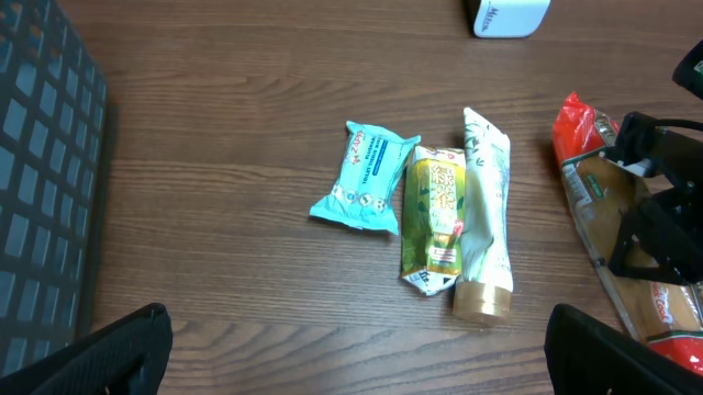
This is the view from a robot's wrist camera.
1. Robot, is the packet @ (355, 206) under 57cm from your finger tips? Return a boolean.
true
